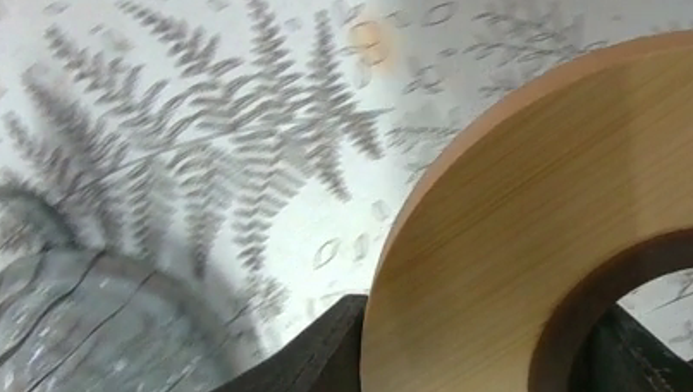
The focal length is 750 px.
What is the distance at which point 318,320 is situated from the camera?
0.421 ft

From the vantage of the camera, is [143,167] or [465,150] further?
[143,167]

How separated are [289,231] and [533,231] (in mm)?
157

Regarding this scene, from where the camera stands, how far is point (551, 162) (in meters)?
0.112

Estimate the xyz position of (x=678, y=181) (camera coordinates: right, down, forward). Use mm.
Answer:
(52, -2, 109)

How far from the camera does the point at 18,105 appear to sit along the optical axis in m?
0.285

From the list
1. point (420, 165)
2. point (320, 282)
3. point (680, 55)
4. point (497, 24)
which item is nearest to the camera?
point (680, 55)

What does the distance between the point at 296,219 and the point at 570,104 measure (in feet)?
0.539

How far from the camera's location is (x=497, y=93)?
0.750ft

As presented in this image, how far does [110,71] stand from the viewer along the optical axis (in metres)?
0.269

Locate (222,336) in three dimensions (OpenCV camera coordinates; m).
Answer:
(-0.044, 0.052, 0.286)

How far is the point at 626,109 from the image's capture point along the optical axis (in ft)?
0.350

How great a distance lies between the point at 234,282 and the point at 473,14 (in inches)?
5.04

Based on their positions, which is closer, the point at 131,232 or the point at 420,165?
the point at 420,165

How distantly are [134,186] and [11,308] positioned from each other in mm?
80

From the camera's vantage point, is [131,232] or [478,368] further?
[131,232]

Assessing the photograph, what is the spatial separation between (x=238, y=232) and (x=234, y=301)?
0.027m

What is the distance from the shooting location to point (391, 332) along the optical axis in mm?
128

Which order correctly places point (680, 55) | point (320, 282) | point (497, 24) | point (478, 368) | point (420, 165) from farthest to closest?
point (320, 282), point (420, 165), point (497, 24), point (478, 368), point (680, 55)

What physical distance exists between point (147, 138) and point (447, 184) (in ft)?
0.583

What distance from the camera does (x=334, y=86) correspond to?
246 mm

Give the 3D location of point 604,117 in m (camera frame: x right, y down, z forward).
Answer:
(0.039, -0.012, 0.108)

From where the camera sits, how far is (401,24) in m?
0.233
